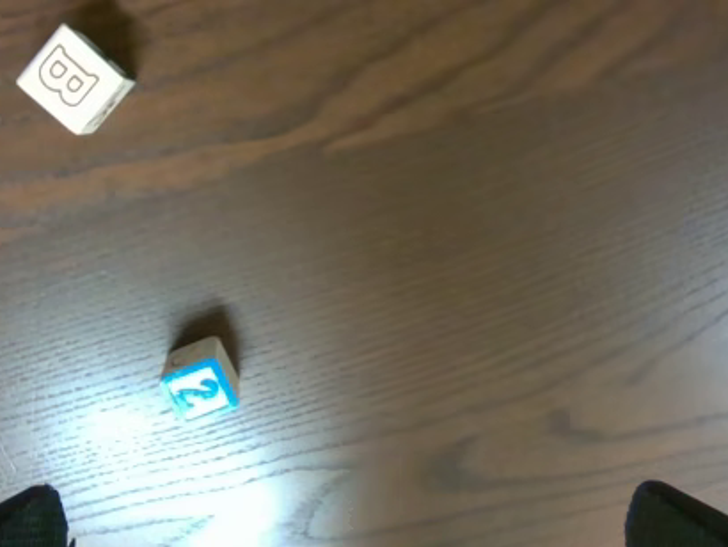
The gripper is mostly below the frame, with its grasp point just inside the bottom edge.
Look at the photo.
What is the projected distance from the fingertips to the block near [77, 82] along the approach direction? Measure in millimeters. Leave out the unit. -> 173
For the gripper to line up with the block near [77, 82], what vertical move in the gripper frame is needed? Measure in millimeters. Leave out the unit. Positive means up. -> 62
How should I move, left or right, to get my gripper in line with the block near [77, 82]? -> left
